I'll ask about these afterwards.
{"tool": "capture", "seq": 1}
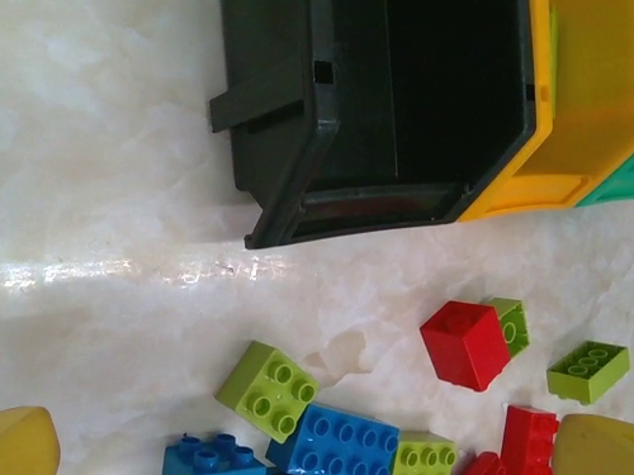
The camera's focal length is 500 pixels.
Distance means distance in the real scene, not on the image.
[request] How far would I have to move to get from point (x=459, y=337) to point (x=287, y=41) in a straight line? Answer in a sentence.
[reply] The distance of point (x=459, y=337) from point (x=287, y=41) is about 18.0 cm.
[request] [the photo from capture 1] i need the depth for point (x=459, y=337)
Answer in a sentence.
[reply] Relative to the camera, point (x=459, y=337) sits at a depth of 27.3 cm.
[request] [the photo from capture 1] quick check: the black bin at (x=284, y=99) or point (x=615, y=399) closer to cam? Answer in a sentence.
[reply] Looking at the black bin at (x=284, y=99) and point (x=615, y=399), the camera sits closer to the black bin at (x=284, y=99).
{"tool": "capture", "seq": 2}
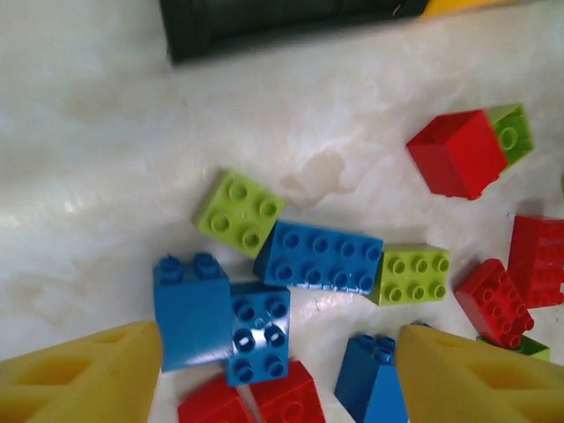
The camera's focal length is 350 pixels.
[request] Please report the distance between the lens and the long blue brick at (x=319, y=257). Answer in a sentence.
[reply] The range from the camera to the long blue brick at (x=319, y=257) is 17.7 cm.
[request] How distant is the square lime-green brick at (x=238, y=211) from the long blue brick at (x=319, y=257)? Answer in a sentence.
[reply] The square lime-green brick at (x=238, y=211) lies at a distance from the long blue brick at (x=319, y=257) of about 4.9 cm.
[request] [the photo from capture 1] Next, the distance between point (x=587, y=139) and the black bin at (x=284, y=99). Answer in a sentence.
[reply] The segment joining point (x=587, y=139) and the black bin at (x=284, y=99) has a length of 23.4 cm.
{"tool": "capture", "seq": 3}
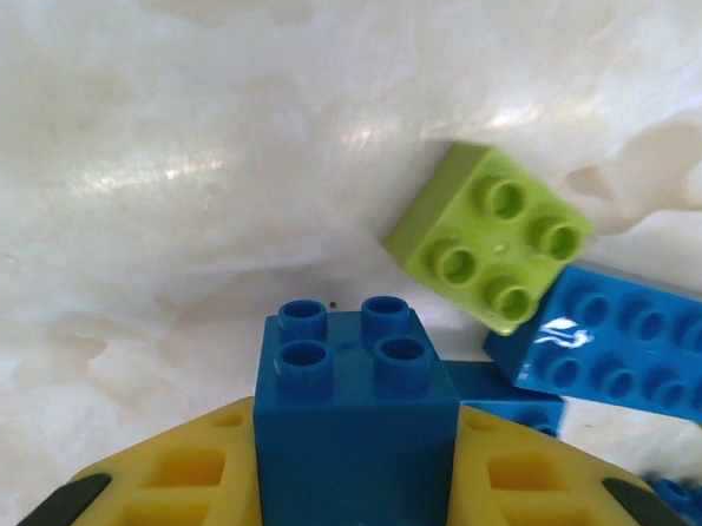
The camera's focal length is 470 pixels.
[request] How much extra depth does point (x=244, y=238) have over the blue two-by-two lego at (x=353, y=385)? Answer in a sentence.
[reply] Along the optical axis, point (x=244, y=238) is offset behind the blue two-by-two lego at (x=353, y=385) by 3.5 cm.
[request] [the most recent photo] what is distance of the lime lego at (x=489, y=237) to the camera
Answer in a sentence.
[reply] The distance between the camera and the lime lego at (x=489, y=237) comes out to 9.7 cm.
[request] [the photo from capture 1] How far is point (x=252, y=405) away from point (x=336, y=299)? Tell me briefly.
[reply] Straight-line distance, point (x=252, y=405) to point (x=336, y=299): 7.6 cm.
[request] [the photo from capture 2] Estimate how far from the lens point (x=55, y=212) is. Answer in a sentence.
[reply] The camera sees point (x=55, y=212) at a depth of 15.1 cm.
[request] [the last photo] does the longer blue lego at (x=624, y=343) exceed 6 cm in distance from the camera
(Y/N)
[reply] Y
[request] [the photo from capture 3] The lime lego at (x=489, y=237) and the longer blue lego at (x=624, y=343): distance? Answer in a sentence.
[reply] The distance from the lime lego at (x=489, y=237) to the longer blue lego at (x=624, y=343) is 4.7 cm.
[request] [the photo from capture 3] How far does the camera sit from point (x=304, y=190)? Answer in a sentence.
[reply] The camera sees point (x=304, y=190) at a depth of 10.8 cm.
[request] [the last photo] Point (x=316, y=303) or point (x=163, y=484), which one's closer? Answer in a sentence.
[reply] Between point (x=163, y=484) and point (x=316, y=303), the one closer to the camera is point (x=163, y=484).
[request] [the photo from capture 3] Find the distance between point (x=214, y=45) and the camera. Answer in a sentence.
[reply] From where the picture was taken, point (x=214, y=45) is about 9.6 cm away.
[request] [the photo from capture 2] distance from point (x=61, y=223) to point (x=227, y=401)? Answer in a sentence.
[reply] Between point (x=61, y=223) and point (x=227, y=401), the distance is 11.4 cm.
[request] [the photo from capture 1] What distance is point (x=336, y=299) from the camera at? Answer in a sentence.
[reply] Relative to the camera, point (x=336, y=299) sits at a depth of 25.9 cm.
